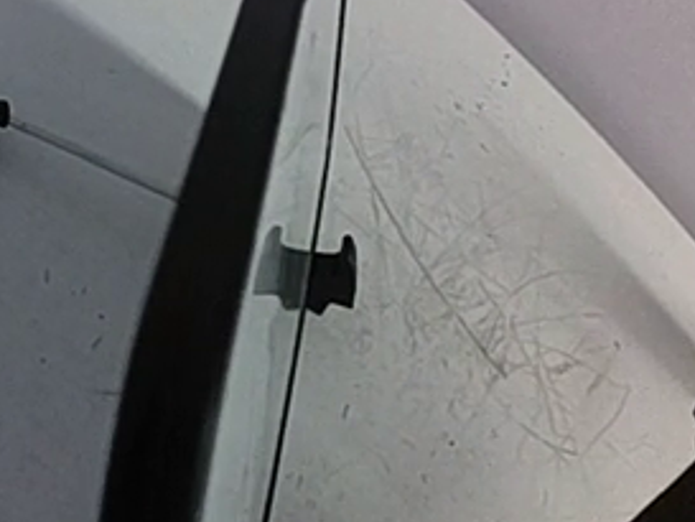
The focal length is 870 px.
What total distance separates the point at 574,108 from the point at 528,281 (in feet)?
0.819

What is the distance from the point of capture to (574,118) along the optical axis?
671mm

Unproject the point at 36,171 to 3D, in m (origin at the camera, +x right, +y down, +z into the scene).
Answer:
(-0.119, -0.035, 0.317)

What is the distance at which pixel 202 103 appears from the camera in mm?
401

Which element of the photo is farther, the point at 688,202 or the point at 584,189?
the point at 688,202

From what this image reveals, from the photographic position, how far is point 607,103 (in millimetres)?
703

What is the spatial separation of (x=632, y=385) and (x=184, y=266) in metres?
0.479

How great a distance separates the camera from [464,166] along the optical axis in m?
0.517

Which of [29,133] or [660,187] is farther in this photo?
[660,187]

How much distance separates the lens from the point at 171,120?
38.1 cm

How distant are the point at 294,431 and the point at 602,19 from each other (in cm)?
49.3

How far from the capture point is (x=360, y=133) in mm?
467

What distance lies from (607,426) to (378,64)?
0.251 meters

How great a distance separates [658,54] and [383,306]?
408mm

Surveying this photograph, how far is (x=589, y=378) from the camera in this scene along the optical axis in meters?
0.473

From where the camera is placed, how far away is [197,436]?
60 millimetres

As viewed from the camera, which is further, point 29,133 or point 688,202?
point 688,202

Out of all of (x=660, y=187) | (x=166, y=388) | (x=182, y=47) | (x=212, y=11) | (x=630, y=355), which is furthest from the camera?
(x=660, y=187)

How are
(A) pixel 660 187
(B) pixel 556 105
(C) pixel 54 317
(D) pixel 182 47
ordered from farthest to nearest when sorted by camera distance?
(A) pixel 660 187, (B) pixel 556 105, (D) pixel 182 47, (C) pixel 54 317

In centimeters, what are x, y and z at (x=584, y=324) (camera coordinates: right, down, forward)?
(14.1, 3.7, 50.1)

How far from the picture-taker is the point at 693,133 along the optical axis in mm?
686

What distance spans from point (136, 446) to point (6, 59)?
0.325 m

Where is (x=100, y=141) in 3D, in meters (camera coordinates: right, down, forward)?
(-0.102, -0.050, 0.346)
